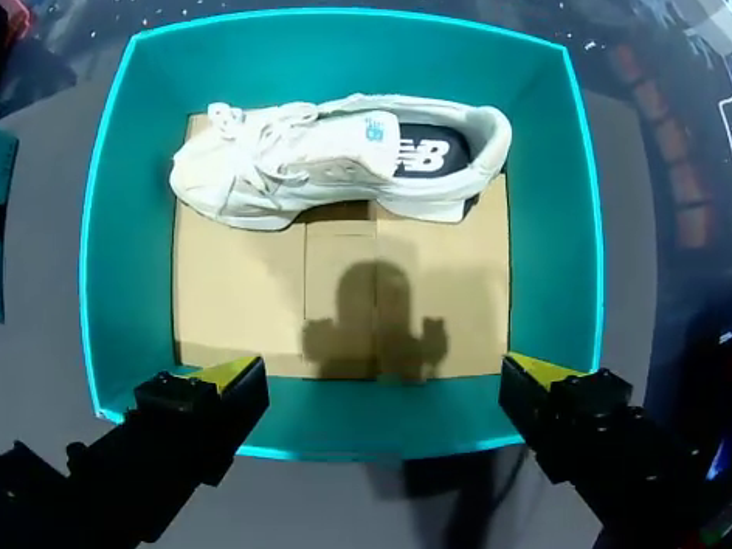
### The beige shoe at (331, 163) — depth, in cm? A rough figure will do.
It's about 20 cm away.

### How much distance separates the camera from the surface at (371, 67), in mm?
That's 242 mm.

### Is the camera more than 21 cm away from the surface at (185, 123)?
yes

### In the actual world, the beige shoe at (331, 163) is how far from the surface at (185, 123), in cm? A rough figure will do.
It's about 22 cm.

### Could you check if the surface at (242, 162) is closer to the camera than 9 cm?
no

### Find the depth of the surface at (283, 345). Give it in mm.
Roughly 308 mm.

